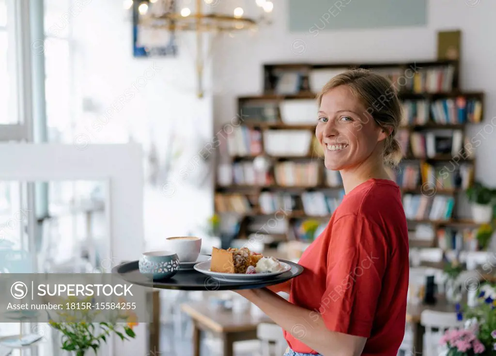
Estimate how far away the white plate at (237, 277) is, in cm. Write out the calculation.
Endpoints: (193, 268), (291, 268)
Physical span ≈ 24.7 cm
Span in the image = 291 − 193 = 98 px
Focal length ≈ 600 px
Depth = focal length × physical span ÷ span in the image = 600 × 24.7 ÷ 98 = 151.2 cm
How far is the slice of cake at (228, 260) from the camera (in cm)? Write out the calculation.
Endpoints: (210, 258), (251, 260)
Physical span ≈ 10.5 cm
Span in the image = √((251 − 210)² + (260 − 258)²) = 41 px
Depth = focal length × physical span ÷ span in the image = 600 × 10.5 ÷ 41 = 153.7 cm
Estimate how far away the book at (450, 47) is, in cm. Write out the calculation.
Endpoints: (449, 30), (449, 60)
Physical span ≈ 29.4 cm
Span in the image = 60 − 30 = 30 px
Depth = focal length × physical span ÷ span in the image = 600 × 29.4 ÷ 30 = 588.0 cm
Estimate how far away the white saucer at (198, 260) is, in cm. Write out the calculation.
Endpoints: (179, 269), (210, 256)
Physical span ≈ 9.6 cm
Span in the image = √((210 − 179)² + (269 − 256)²) = 34 px
Depth = focal length × physical span ÷ span in the image = 600 × 9.6 ÷ 34 = 169.4 cm
